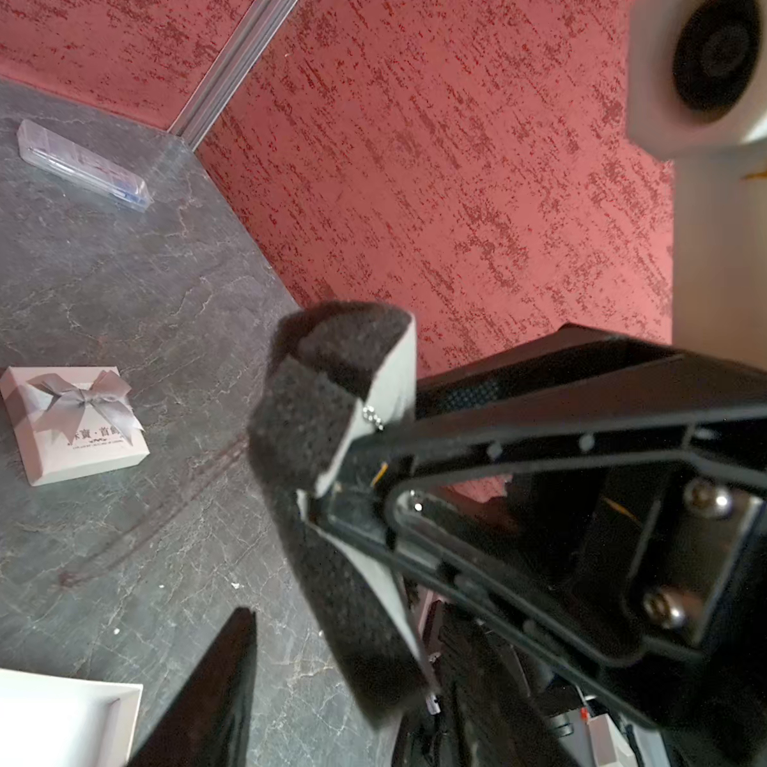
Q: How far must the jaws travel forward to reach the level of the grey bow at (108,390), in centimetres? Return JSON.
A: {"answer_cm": 22}
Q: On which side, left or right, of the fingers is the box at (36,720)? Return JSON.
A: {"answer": "left"}
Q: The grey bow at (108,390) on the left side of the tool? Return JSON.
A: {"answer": true}
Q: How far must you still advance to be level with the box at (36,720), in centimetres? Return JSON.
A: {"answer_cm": 6}
